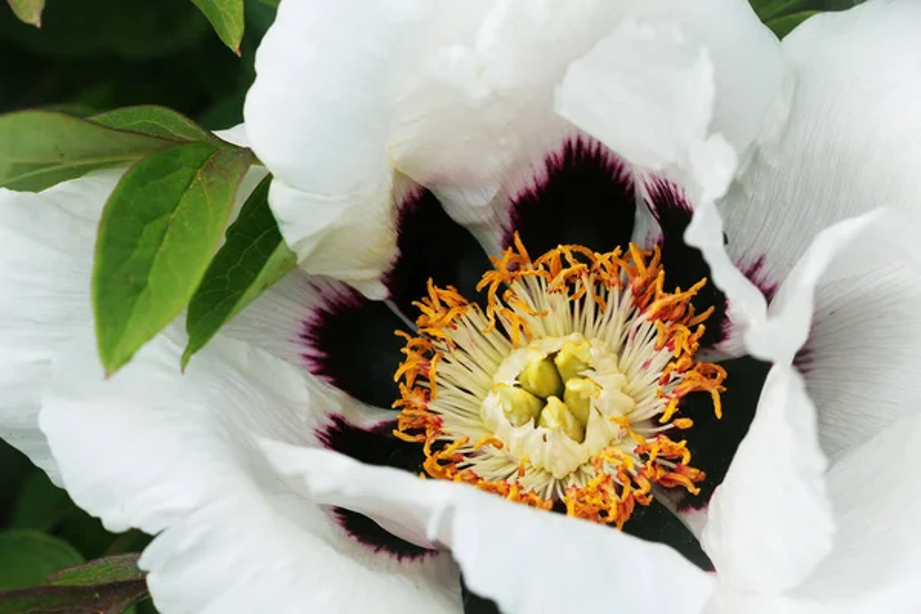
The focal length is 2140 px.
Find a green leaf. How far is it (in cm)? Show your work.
Pixel: (160, 241)
Edge pixels: (102, 358), (209, 146)
Apparent span = √((209 − 102)² + (358 − 146)²) = 237 px
Real span ≈ 3.5 cm
Depth = focal length × real span ÷ apparent span = 2140 × 3.5 ÷ 237 = 31.6 cm
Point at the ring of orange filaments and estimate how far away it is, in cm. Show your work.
Pixel: (514, 320)
Edge pixels: (404, 353), (717, 393)
Apparent span = √((717 − 404)² + (393 − 353)²) = 316 px
Real span ≈ 5.5 cm
Depth = focal length × real span ÷ apparent span = 2140 × 5.5 ÷ 316 = 37.2 cm
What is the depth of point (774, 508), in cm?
30.8
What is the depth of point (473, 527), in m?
0.298
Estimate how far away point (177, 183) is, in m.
0.325
